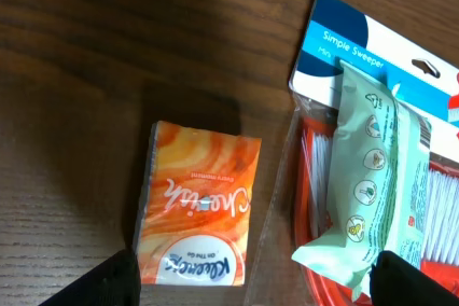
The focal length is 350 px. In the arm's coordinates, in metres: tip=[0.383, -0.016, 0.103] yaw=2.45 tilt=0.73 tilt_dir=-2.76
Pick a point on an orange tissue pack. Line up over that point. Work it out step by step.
Orange tissue pack: pixel (197, 205)
Spot straight below the gripper: (192, 243)
Gap right in the picture ≈ 0.001 m
Gap up in the picture ≈ 0.018 m
Picture right, in the arm's axes = (cos(yaw), sin(yaw)) = (cos(2.45), sin(2.45)) = (-0.770, 0.638)
Picture up, in the arm's axes = (-sin(yaw), cos(yaw)) = (-0.638, -0.770)
Move = gap right × picture right + gap up × picture up = 0.001 × (-0.770, 0.638) + 0.018 × (-0.638, -0.770) = (-0.012, -0.013) m
New position = tip + move = (0.383, -0.016) + (-0.012, -0.013) = (0.371, -0.029) m
Distance to move = √((-0.012)² + (-0.013)²) = 0.018 m
Lined up before moving (within 0.02 m)? 0.018 < 0.02, so yes
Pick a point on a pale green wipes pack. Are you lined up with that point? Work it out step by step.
Pale green wipes pack: pixel (372, 167)
Spot straight below the gripper: (192, 243)
Gap right in the picture ≈ 0.090 m
Gap up in the picture ≈ 0.038 m
Picture right, in the arm's axes = (cos(yaw), sin(yaw)) = (cos(2.45), sin(2.45)) = (-0.770, 0.638)
Picture up, in the arm's axes = (-sin(yaw), cos(yaw)) = (-0.638, -0.770)
Move = gap right × picture right + gap up × picture up = 0.090 × (-0.770, 0.638) + 0.038 × (-0.638, -0.770) = (-0.094, 0.028) m
New position = tip + move = (0.383, -0.016) + (-0.094, 0.028) = (0.289, 0.012) m
Distance to move = √((-0.094)² + 0.028²) = 0.098 m
Lined up (within 0.02 m)? 0.098 ≥ 0.02, so no
